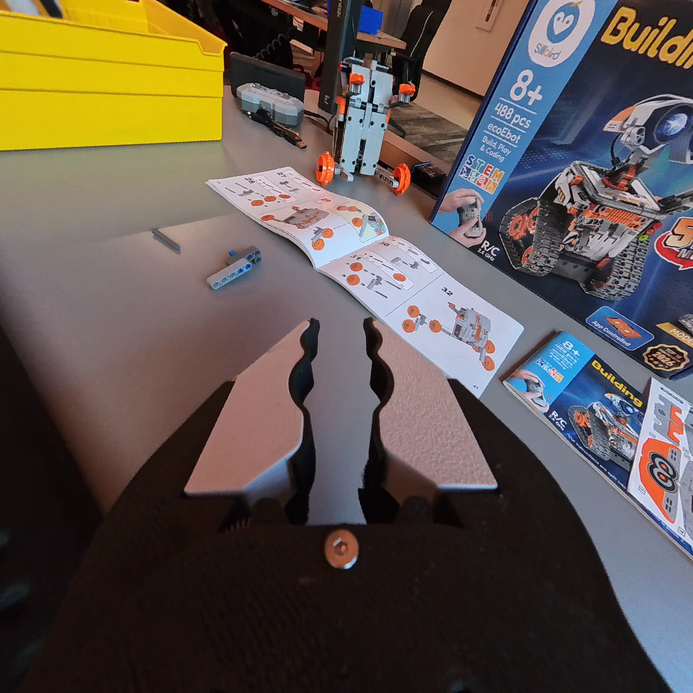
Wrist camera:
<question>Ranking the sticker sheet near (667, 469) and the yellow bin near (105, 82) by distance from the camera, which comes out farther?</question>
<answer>The yellow bin.</answer>
